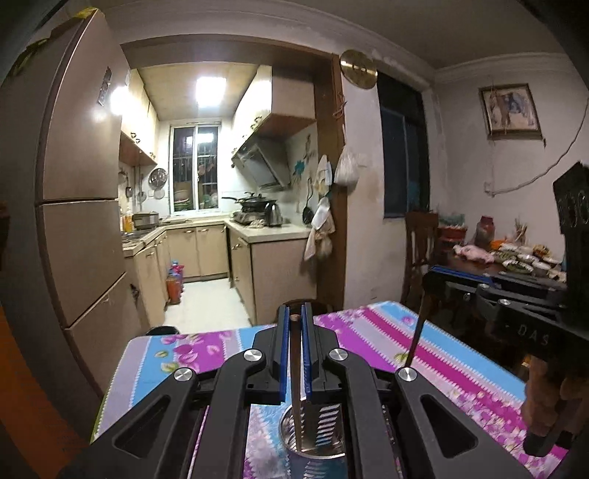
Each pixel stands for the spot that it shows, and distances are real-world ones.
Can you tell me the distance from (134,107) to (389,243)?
8.308 ft

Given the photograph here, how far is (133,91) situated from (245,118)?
1.241 m

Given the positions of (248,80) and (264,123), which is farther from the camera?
(248,80)

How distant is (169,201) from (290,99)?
2300 millimetres

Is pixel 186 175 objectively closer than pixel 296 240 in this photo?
No

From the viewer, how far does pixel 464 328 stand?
1.355 metres

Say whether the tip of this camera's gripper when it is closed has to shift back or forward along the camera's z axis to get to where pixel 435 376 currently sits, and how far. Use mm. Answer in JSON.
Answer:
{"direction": "forward", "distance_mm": 203}

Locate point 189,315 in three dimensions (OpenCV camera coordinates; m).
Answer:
(-1.010, 0.625, 1.961)

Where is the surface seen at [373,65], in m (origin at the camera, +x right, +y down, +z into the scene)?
(0.632, -1.464, 1.255)

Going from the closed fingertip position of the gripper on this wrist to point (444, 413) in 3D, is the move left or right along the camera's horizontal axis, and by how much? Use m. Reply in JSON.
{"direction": "right", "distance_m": 0.045}

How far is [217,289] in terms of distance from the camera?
8.554 feet

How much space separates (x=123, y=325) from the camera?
0.743m

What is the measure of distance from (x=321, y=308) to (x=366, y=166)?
41.56 inches

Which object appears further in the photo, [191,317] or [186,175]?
[186,175]

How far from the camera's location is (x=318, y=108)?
56.94 inches

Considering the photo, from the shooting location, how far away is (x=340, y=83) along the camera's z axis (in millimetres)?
1231

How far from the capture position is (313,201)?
170.6 centimetres

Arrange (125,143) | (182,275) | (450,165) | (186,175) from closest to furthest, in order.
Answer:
(125,143), (450,165), (182,275), (186,175)

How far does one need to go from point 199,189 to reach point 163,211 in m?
0.637

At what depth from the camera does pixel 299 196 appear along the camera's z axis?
2041mm

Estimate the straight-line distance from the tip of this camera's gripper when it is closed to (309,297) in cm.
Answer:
173.2

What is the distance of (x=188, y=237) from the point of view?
104.84 inches

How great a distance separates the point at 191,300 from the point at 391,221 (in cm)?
213.4

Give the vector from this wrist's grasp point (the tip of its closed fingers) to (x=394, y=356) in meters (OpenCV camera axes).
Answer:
(0.216, 0.191, 0.286)

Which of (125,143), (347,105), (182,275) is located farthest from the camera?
(182,275)

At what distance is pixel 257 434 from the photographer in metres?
0.251

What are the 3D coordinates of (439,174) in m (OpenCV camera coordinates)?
(1.488, -0.779, 1.876)
